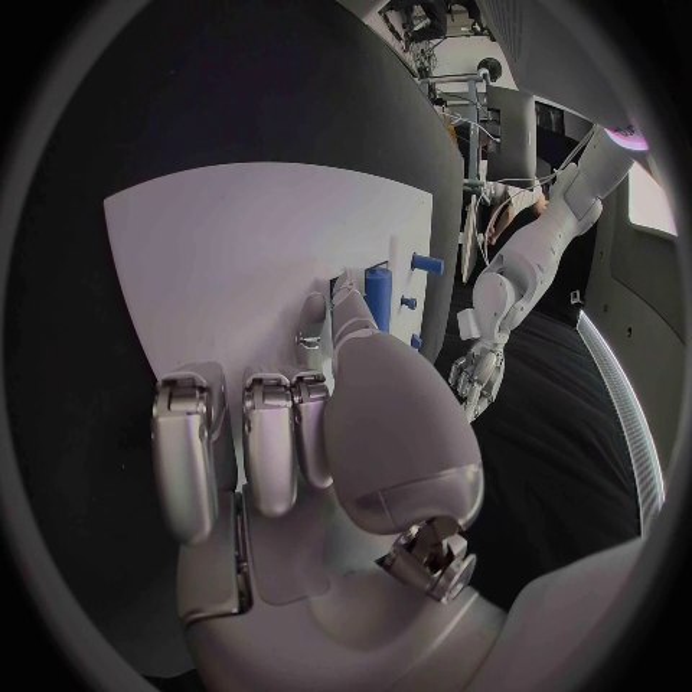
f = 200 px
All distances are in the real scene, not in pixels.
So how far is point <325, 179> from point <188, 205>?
roughly 9.0 centimetres

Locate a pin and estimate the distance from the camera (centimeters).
<378, 293>, 15.4 centimetres

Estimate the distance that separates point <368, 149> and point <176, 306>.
Approximately 18.0 centimetres.

